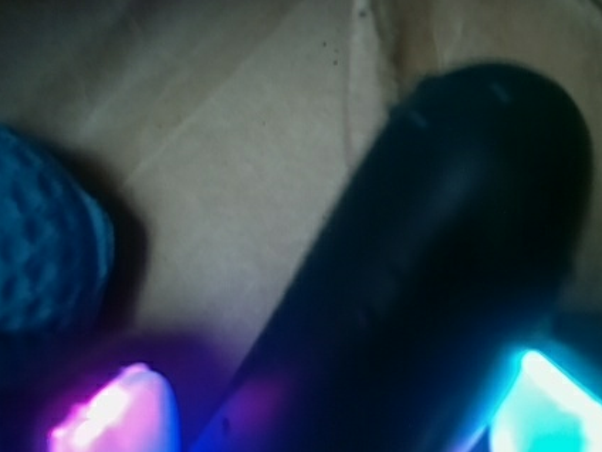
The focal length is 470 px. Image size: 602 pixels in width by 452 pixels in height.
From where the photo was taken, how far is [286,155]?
75mm

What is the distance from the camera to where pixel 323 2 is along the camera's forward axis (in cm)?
7.7

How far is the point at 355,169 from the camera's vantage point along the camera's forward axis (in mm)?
72

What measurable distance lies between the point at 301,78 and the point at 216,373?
1.90 inches

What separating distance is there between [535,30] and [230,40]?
5.0 cm

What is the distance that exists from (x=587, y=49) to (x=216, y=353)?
7.7 cm

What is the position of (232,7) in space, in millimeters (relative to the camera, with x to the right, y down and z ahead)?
(-12, -37, 77)

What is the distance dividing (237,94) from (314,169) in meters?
0.018

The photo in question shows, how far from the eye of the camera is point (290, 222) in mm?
74

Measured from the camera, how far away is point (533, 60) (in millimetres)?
72

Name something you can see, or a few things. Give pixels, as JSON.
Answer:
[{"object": "pickle", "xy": [435, 304]}]

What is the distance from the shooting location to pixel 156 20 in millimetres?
76

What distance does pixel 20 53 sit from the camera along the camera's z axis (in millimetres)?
72

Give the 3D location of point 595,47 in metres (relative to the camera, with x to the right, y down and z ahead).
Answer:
(0.048, -0.029, 0.072)

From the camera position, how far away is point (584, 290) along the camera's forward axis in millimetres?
69
